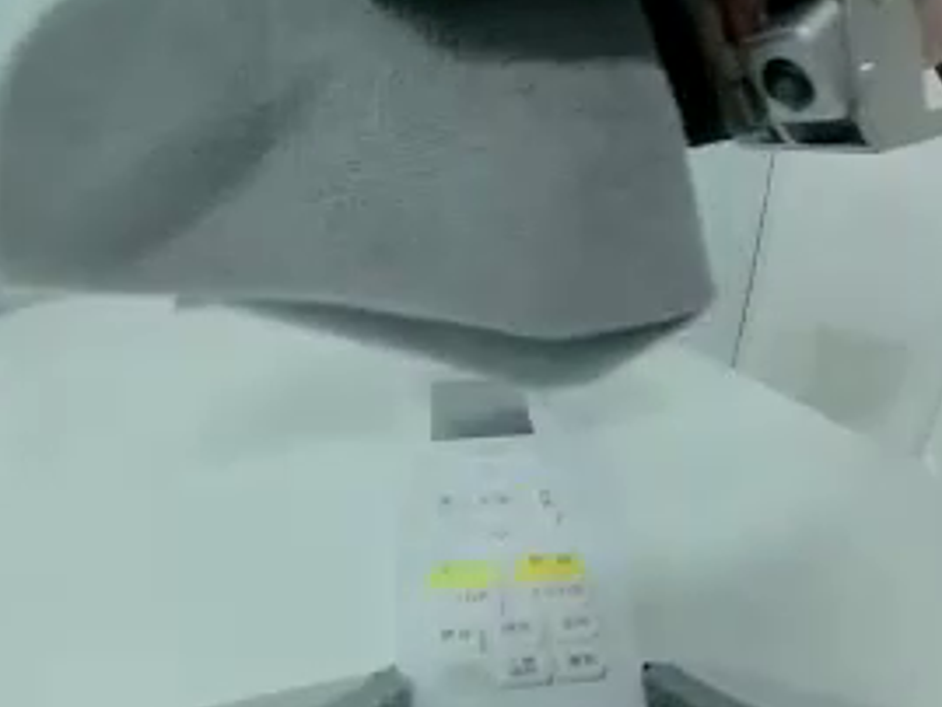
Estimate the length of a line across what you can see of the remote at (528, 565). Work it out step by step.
Physical size ≈ 4.7 cm
Edges: (400, 587), (614, 552)
Apparent size = √((614 - 400)² + (587 - 552)²) = 217 px
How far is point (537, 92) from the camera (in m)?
0.11
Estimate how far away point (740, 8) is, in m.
0.13
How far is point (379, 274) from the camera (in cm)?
11.6
